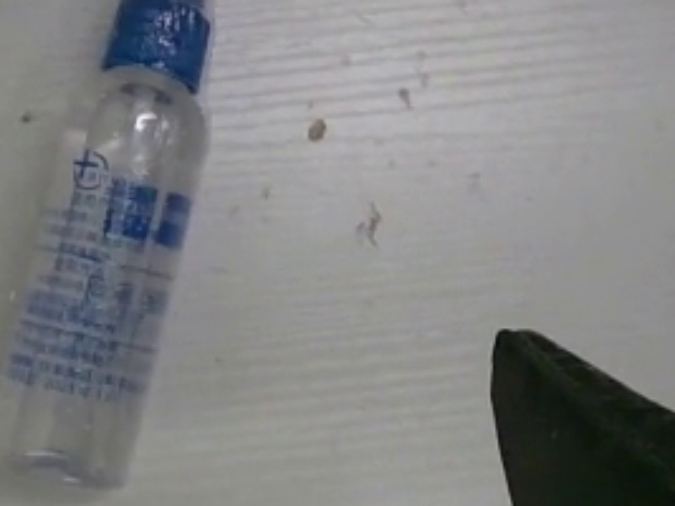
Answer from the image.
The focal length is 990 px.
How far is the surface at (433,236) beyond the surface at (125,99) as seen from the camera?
Along the optical axis, the surface at (433,236) is offset behind the surface at (125,99) by 4 centimetres.

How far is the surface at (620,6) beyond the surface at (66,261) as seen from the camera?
Along the optical axis, the surface at (620,6) is offset behind the surface at (66,261) by 6 centimetres.

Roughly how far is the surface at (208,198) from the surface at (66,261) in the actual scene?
The 3D distance between the surface at (208,198) and the surface at (66,261) comes to 4 centimetres.

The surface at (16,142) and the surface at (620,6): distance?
The actual distance between the surface at (16,142) and the surface at (620,6) is close to 16 centimetres.

